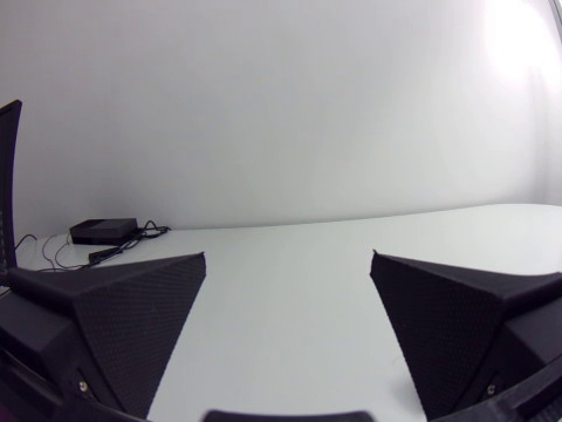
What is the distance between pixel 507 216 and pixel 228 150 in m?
0.910

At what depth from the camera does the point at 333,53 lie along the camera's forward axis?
0.666 metres

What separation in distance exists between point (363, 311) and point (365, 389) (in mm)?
149

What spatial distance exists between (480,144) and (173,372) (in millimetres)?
1040

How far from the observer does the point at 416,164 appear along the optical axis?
0.753 metres

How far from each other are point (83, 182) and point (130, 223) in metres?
0.308

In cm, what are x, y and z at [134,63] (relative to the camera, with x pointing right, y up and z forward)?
(-49.3, 47.4, 68.3)

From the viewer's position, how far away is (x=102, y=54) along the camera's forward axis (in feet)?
2.191

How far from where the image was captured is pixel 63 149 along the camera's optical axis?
30.37 inches

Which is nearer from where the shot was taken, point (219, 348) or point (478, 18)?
point (219, 348)

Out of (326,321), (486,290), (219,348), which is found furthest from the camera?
(326,321)

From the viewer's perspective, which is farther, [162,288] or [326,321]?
[326,321]

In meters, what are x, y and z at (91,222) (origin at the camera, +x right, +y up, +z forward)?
(-0.667, -0.052, 0.767)

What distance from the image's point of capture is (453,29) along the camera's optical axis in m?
0.611

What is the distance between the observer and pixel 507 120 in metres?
0.687

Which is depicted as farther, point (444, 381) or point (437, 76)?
point (437, 76)

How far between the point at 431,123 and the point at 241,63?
2.020ft

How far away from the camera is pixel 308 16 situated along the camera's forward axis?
634 millimetres

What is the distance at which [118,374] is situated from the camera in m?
0.049

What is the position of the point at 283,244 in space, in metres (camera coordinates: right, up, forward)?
(0.007, -0.083, 0.661)

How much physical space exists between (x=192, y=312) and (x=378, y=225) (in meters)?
0.541

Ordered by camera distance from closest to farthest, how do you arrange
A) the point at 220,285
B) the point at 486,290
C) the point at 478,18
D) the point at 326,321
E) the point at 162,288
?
the point at 486,290 < the point at 162,288 < the point at 326,321 < the point at 220,285 < the point at 478,18

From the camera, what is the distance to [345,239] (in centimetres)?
64.8
